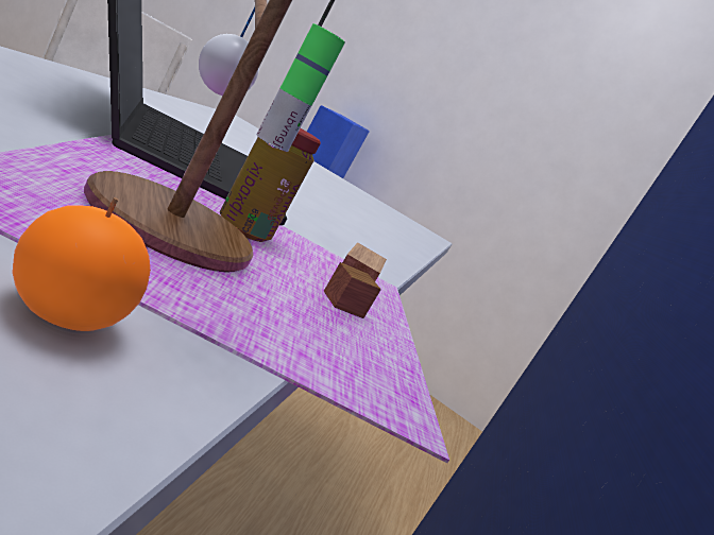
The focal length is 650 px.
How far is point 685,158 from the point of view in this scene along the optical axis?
1.293 meters

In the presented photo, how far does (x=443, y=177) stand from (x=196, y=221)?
238.1 cm

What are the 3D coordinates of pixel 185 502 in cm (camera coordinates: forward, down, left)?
(141.4, 52.2, 38.1)

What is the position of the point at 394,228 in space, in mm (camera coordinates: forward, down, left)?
(1272, -76, -73)

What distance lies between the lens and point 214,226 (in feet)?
1.836

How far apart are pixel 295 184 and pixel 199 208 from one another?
0.328 feet

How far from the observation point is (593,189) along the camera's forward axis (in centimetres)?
264.3

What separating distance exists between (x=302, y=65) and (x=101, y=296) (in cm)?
16.6

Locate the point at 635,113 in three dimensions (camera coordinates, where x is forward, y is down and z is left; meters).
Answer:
(2.582, -0.603, -1.083)

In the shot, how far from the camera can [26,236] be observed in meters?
0.297

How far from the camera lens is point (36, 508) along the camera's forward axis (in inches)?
8.27

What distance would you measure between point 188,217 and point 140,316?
0.188 metres

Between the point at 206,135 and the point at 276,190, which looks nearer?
the point at 206,135

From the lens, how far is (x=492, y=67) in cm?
275.7

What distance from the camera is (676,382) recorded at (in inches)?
27.30

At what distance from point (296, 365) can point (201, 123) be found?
34.69 inches

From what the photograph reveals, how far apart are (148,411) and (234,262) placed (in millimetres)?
228

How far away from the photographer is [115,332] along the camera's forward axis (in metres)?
0.341

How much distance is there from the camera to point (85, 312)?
0.297 m
